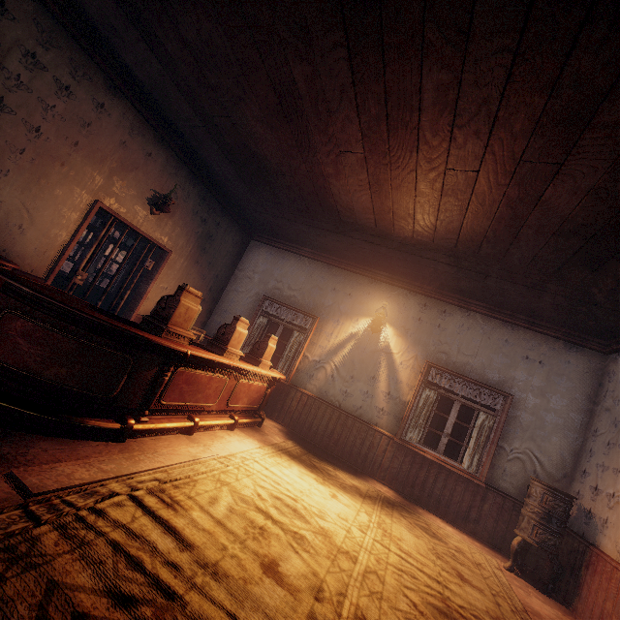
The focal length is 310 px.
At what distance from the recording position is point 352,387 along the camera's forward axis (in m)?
6.46

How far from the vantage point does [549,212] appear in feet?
11.0

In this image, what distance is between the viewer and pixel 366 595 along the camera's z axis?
2295 mm

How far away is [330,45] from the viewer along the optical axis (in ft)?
8.90

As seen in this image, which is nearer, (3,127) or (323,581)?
(323,581)

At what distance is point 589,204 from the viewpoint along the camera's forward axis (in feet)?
10.0

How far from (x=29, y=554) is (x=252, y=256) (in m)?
7.22

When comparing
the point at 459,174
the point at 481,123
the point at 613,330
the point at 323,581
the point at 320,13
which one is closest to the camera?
the point at 323,581

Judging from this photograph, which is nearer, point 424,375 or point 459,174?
point 459,174

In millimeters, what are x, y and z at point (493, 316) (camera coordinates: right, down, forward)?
(3576, 123, 6039)

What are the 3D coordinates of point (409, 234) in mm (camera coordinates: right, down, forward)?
(1608, -1216, 5020)

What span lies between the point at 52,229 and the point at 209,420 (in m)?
3.48

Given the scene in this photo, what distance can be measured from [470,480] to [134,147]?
311 inches

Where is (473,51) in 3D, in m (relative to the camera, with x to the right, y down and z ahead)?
(1.21, -1.91, 2.29)

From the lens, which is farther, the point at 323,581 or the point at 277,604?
the point at 323,581

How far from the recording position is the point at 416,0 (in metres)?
2.16

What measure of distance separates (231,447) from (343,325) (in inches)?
145

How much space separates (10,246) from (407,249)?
5.81 metres

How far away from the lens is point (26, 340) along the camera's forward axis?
8.20ft

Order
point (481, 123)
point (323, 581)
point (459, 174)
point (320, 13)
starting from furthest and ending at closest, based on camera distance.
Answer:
point (459, 174)
point (481, 123)
point (320, 13)
point (323, 581)

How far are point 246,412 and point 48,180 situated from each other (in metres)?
4.35

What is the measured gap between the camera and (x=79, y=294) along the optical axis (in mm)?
6859

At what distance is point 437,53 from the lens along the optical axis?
2408 millimetres
